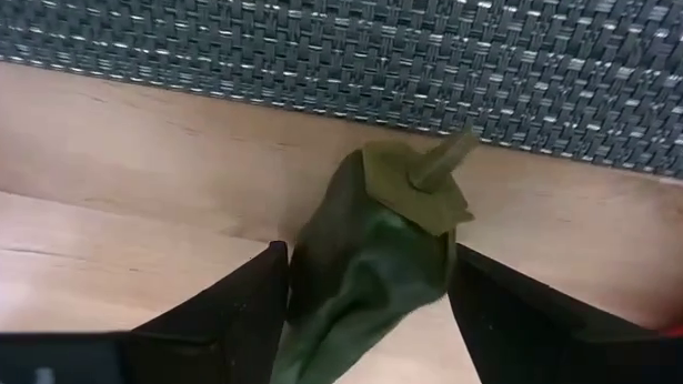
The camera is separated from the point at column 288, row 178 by 4.2 in.
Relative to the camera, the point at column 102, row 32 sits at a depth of 3.5 in.
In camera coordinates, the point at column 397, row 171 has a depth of 3.5 in.
